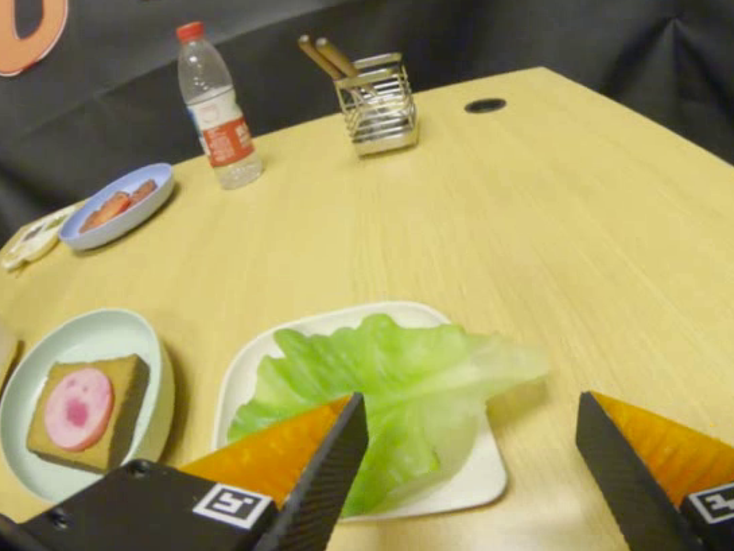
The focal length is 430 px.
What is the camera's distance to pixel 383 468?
0.167 metres

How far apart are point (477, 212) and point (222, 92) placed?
35.3cm

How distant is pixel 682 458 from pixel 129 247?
563 millimetres

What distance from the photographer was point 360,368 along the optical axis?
209 mm

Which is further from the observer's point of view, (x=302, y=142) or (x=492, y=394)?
(x=302, y=142)

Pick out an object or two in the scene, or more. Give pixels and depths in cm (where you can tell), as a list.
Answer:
- leafy greens (399, 391): 19.3 cm
- white tray (473, 487): 15.7 cm
- wooden table (635, 255): 23.1 cm
- pale plate (69, 350)
- wire holder (376, 104)
- water bottle (216, 109)

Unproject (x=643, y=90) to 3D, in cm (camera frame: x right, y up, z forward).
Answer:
(58.5, 45.4, 71.8)

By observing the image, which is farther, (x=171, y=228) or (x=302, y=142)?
(x=302, y=142)

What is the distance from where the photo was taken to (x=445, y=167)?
40.8 cm

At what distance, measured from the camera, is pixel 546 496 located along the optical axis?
14.5 cm

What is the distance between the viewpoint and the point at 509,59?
73.5 centimetres

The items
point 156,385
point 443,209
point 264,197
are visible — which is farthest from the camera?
point 264,197

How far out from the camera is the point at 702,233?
0.220 meters

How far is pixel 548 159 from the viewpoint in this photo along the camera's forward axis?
361mm

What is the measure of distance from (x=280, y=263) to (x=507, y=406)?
0.226 metres

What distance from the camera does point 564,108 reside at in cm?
45.6

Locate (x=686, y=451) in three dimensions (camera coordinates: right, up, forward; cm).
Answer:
(8.1, -6.2, 8.6)

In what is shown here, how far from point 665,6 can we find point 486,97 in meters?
0.530
